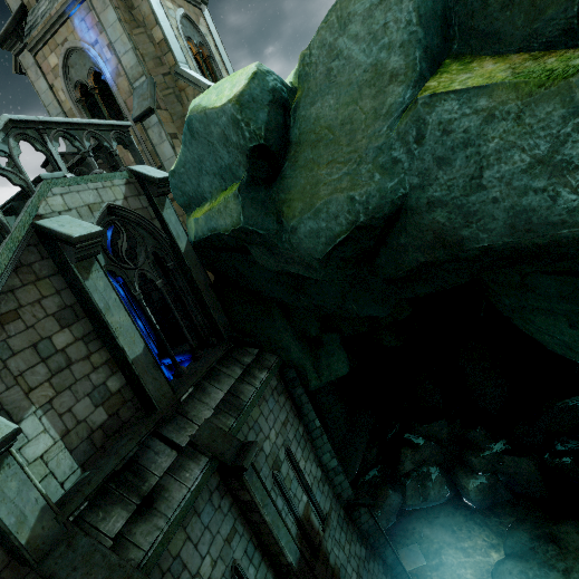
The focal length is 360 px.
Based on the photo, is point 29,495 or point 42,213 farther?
point 42,213

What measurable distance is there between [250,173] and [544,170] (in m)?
3.85

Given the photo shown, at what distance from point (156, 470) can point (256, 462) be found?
3022 millimetres

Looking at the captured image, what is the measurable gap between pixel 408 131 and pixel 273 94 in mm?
2069

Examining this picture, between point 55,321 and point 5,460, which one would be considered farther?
point 55,321

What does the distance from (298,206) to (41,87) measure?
14.2 metres

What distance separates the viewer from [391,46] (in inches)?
175

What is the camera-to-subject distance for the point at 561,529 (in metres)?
11.4

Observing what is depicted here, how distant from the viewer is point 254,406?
9.56 metres

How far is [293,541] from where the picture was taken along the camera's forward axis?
850cm

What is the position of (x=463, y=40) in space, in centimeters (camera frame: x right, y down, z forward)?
(210, -301, 456)

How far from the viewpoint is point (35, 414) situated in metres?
5.84

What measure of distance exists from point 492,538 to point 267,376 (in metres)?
15.5

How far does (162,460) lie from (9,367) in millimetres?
3219

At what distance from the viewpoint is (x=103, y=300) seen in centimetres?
718

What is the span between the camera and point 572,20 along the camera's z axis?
358cm

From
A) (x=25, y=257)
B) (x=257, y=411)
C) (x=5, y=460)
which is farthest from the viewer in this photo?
(x=257, y=411)

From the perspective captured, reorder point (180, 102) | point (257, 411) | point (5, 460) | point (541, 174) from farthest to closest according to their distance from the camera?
point (180, 102) > point (257, 411) > point (5, 460) > point (541, 174)

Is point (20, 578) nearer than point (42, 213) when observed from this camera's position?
Yes

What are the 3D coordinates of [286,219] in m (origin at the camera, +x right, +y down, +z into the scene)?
(-0.07, -1.16, 5.99)

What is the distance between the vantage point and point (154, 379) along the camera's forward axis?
770 centimetres

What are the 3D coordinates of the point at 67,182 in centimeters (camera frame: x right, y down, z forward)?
(-476, -227, 754)

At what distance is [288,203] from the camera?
5950 mm
